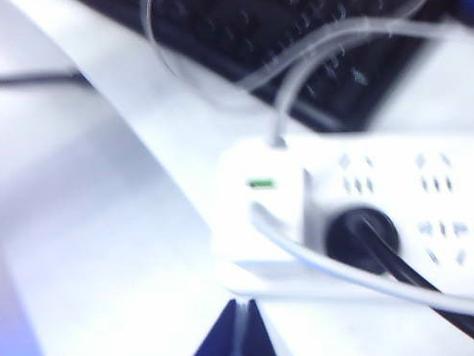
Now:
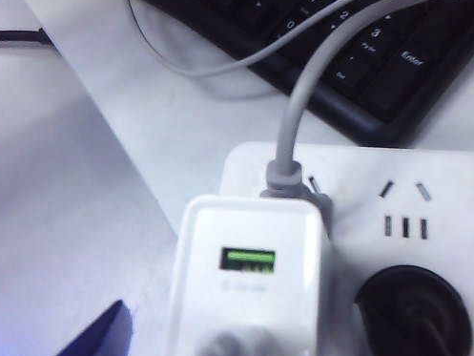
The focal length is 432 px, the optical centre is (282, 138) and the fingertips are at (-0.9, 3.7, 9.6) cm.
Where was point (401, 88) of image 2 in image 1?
[353, 98]
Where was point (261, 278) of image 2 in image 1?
[270, 191]
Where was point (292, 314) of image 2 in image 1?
[288, 205]
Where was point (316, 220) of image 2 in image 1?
[297, 163]
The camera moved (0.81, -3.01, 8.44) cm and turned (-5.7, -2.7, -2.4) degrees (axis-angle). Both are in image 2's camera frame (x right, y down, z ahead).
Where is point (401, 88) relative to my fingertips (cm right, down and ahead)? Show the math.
Match in image 1: (353, 98)
Lens distortion: small
Corrected for the turn = (353, 98) rotated by (5.7, 2.7, 2.4) degrees = (378, 57)
Shift in y = 57 - 88 = -31 px
Pixels from centre = 57 - 138 = -81 px
Depth = (focal length · move down - pixels from centre · move ahead) / shift = (432 · (-3.01) - (-81) · 8.44) / (-31) = (-1300.32 - (-683.64)) / (-31) = -616.68 / (-31) = 19.9 cm
Right of the camera = (x - centre x) · depth / focal length = (401 - 282) · 19.9 / 432 = 5.5 cm
Down from the camera = (y - centre y) · depth / focal length = (88 - 138) · 19.9 / 432 = -2.3 cm
Offset = (right, down, depth) - fingertips = (5.5, -2.3, 19.9) - (-0.9, 3.7, 9.6) = (6.4, -6.0, 10.3) cm
Between the fingers? no
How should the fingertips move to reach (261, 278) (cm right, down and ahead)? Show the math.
Match in image 1: (270, 191)
Lens distortion: small
Corrected for the turn = (270, 191) rotated by (5.7, 2.7, 2.4) degrees = (289, 148)
Shift in y = 148 - 278 = -130 px
Pixels from centre = 148 - 138 = 10 px
Depth = (focal length · move down - pixels from centre · move ahead) / shift = (432 · (-3.01) - 10 · 8.44) / (-130) = (-1300.32 - 84.4) / (-130) = -1384.72 / (-130) = 10.7 cm
Right of the camera = (x - centre x) · depth / focal length = (261 - 282) · 10.7 / 432 = -0.5 cm
Down from the camera = (y - centre y) · depth / focal length = (278 - 138) · 10.7 / 432 = 3.5 cm
Offset = (right, down, depth) - fingertips = (-0.5, 3.5, 10.7) - (-0.9, 3.7, 9.6) = (0.4, -0.2, 1.1) cm
Between the fingers? maybe
